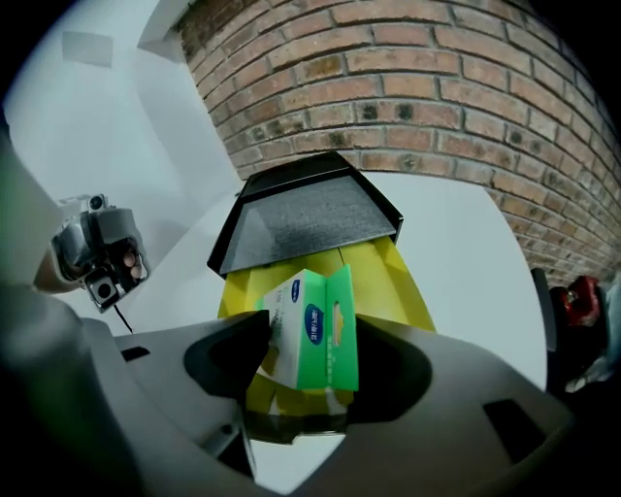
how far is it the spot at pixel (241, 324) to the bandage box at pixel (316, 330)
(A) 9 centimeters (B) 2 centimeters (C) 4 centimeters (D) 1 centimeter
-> C
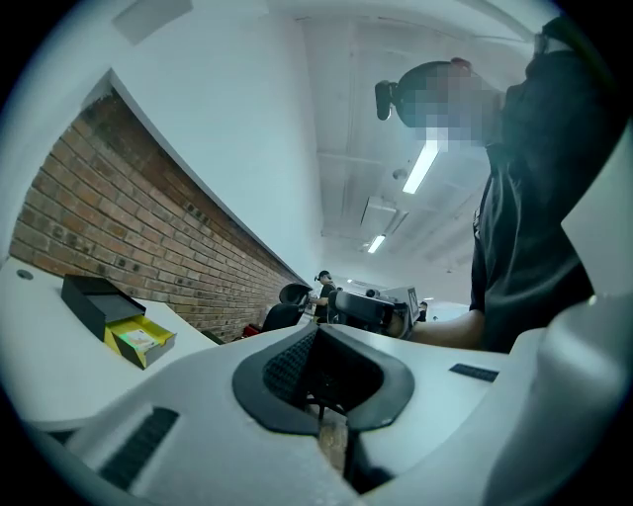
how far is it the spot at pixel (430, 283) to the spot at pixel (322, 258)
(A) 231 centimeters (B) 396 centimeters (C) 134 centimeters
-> B
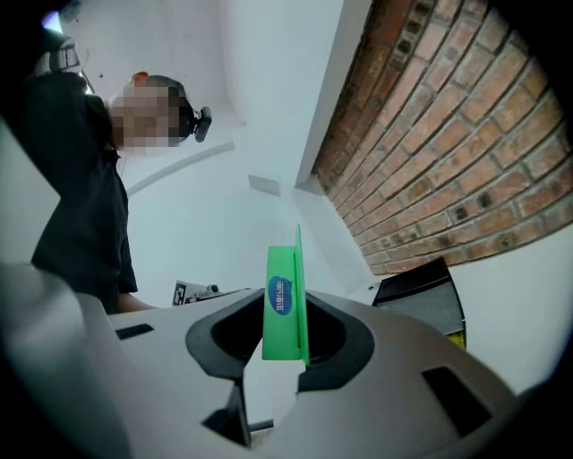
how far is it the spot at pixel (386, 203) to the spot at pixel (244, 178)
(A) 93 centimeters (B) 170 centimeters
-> A
